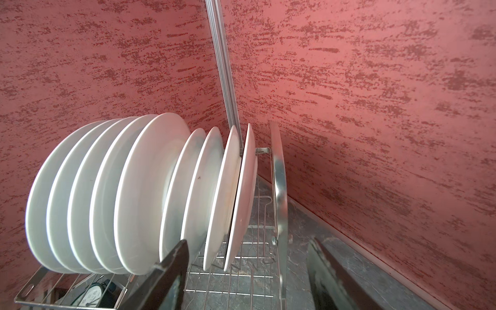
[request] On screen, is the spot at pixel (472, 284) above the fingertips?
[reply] no
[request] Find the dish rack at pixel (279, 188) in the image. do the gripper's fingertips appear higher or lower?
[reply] lower
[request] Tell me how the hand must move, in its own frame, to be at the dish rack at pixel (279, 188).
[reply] 38 mm right, 28 mm down, 85 mm forward
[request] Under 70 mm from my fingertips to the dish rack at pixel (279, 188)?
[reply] no
